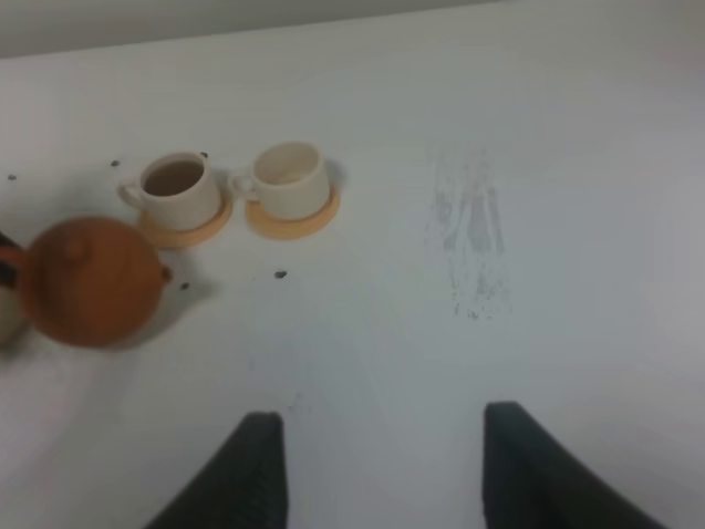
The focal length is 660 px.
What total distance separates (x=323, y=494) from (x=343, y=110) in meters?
0.353

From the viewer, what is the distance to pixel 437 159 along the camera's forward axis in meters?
0.537

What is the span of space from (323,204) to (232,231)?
0.242 feet

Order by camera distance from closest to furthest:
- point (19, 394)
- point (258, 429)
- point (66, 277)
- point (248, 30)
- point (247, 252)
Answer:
point (258, 429)
point (66, 277)
point (19, 394)
point (247, 252)
point (248, 30)

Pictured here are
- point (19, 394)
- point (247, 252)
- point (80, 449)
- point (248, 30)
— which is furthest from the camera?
point (248, 30)

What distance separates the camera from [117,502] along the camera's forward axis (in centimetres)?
37.9

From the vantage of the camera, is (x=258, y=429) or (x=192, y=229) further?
(x=192, y=229)

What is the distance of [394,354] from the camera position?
0.419 metres

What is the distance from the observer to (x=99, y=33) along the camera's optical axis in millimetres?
754

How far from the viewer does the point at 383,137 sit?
0.566 metres

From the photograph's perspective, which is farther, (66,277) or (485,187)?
(485,187)

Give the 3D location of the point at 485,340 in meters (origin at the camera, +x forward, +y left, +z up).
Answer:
(0.417, -0.083, -0.047)

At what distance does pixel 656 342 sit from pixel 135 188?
1.222 feet

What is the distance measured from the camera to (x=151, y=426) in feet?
1.342

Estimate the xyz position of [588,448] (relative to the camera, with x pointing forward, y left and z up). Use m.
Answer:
(0.363, -0.127, -0.099)

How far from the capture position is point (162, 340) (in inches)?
17.83

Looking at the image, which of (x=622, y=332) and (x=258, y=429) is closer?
(x=258, y=429)

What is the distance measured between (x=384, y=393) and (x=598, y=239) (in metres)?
0.185

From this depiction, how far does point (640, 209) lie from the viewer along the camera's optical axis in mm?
471

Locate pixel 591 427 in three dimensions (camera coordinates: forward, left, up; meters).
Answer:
(0.370, -0.132, -0.090)

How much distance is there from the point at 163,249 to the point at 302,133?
0.532 feet

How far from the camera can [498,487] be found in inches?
4.18

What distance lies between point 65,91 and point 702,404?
2.060 ft
